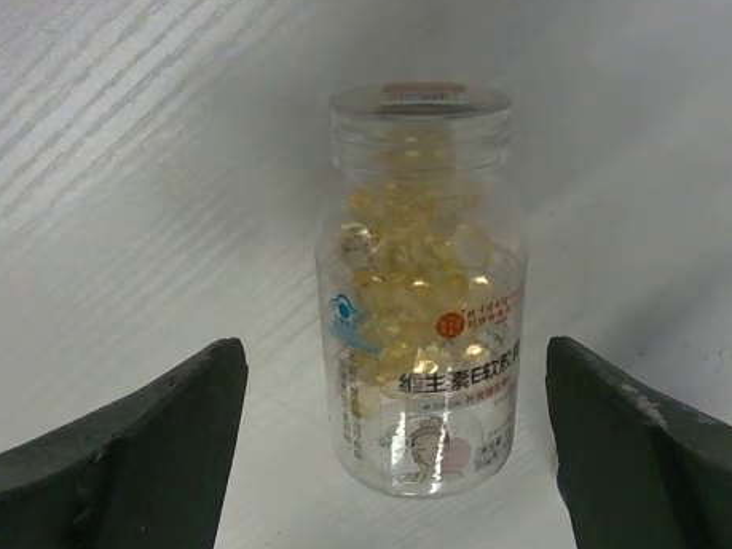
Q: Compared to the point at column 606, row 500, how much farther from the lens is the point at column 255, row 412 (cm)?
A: 9.7 centimetres.
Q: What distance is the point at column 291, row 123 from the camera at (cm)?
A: 16.3 centimetres.
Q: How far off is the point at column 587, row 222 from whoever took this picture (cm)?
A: 18.0 centimetres.
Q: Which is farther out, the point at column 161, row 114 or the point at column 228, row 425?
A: The point at column 161, row 114.
